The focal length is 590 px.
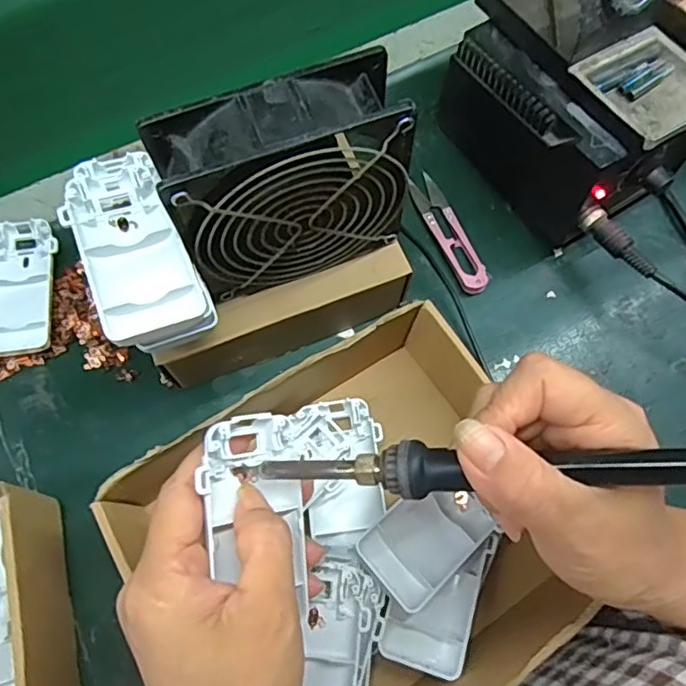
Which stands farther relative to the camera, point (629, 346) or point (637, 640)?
point (629, 346)

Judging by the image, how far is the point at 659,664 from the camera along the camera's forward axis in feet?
0.853

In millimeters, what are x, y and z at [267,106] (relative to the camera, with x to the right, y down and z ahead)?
(-33, -104, 258)

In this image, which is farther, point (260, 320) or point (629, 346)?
point (629, 346)

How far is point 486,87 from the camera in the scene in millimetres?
394

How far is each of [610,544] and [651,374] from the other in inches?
8.56

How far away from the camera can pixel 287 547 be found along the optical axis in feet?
0.786

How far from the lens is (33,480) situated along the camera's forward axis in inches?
14.41

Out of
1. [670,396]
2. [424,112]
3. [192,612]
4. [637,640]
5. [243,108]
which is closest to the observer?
[192,612]

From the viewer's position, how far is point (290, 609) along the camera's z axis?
9.07 inches

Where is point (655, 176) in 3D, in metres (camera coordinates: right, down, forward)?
(0.202, -0.108, 0.384)

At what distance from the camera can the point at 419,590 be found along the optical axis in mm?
311

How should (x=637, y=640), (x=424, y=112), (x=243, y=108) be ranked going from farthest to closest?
(x=424, y=112) → (x=637, y=640) → (x=243, y=108)

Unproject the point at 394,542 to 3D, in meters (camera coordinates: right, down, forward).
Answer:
(0.028, 0.109, 0.328)

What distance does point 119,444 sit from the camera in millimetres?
375

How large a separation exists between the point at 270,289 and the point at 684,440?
0.938ft

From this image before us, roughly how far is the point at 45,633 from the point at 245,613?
142mm

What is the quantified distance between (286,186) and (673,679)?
0.266 metres

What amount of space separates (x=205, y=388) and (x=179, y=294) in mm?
130

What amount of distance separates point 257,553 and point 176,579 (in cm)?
3.1

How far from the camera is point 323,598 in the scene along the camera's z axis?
309 millimetres

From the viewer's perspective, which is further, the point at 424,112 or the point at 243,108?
the point at 424,112

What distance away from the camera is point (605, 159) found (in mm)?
349
